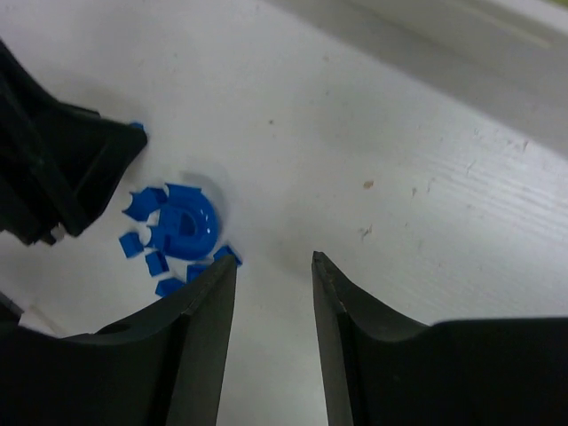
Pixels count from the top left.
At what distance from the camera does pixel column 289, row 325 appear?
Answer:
210 mm
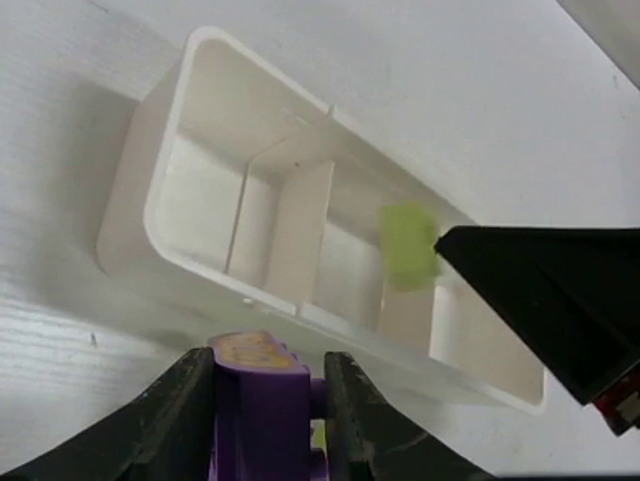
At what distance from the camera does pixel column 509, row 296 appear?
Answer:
234 mm
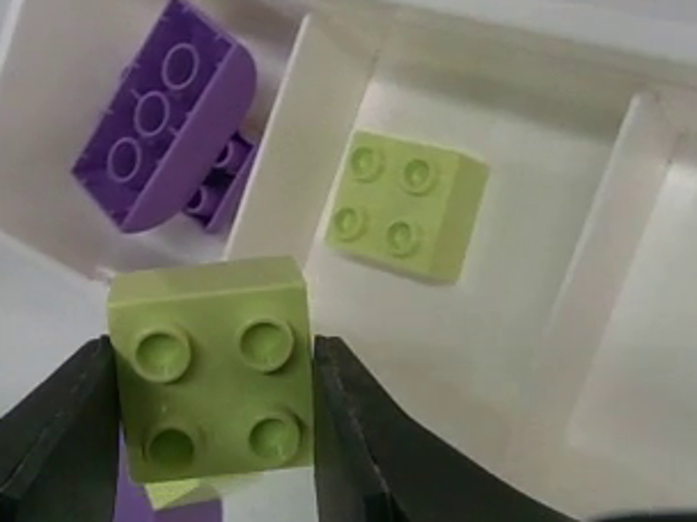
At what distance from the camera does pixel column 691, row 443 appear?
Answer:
211 mm
